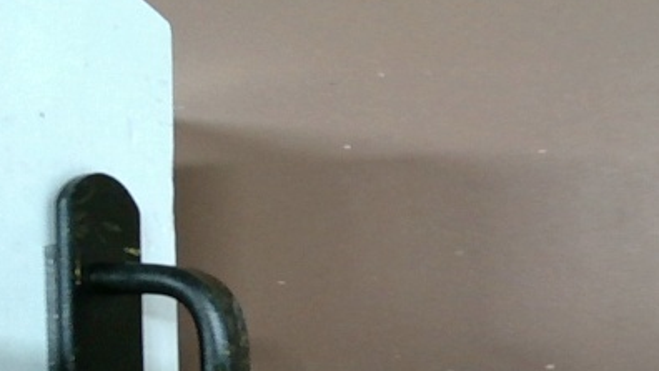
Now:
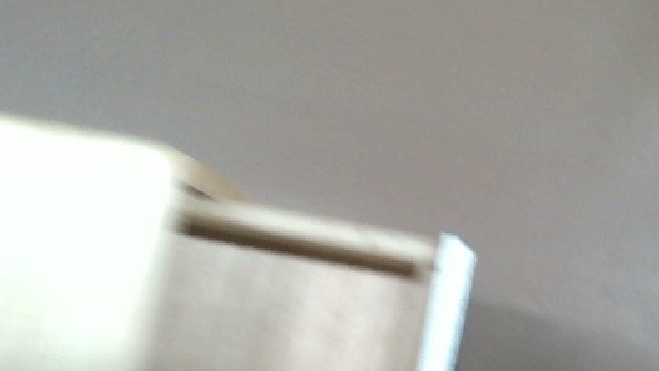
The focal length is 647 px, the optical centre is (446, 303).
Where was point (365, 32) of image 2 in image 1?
out of view
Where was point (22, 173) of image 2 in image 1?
out of view
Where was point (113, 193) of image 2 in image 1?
out of view
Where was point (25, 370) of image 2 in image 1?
out of view
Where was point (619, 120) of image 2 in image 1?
out of view
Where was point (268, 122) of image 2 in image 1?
out of view
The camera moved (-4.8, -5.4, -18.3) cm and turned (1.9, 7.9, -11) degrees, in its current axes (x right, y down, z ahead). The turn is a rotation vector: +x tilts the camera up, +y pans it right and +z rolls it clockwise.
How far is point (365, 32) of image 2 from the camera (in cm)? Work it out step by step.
In image 1: out of view, so can't triangulate
Depth by eye ≈ 48.3 cm
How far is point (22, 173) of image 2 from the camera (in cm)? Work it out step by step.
In image 1: out of view, so can't triangulate
Depth by eye ≈ 25.8 cm
